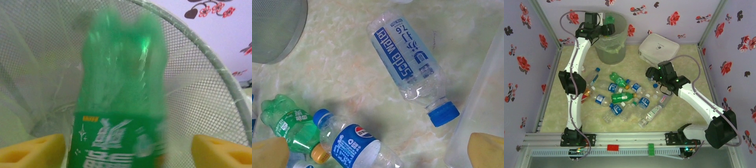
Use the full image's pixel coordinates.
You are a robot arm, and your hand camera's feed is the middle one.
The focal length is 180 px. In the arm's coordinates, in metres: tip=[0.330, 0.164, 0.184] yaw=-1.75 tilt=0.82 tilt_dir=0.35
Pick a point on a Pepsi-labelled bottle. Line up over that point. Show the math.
Pepsi-labelled bottle: at (356, 145)
Going straight down, the gripper lands at: (438, 127)
Error right in the image ≈ -0.092 m
Error up in the image ≈ -0.020 m
Image right, in the arm's axes = (cos(yaw), sin(yaw)) = (cos(-1.75), sin(-1.75)) = (-0.178, -0.984)
Image up, in the arm's axes = (-sin(yaw), cos(yaw)) = (0.984, -0.178)
Move = error right × image right + error up × image up = -0.092 × (-0.178, -0.984) + (-0.020) × (0.984, -0.178) = (-0.003, 0.094) m
Goal = tip + move = (0.330, 0.164) + (-0.003, 0.094) = (0.327, 0.258) m
Length of the move = √((-0.003)² + 0.094²) = 0.094 m
Already lined up (within 0.02 m)? 0.094 ≥ 0.02, so no
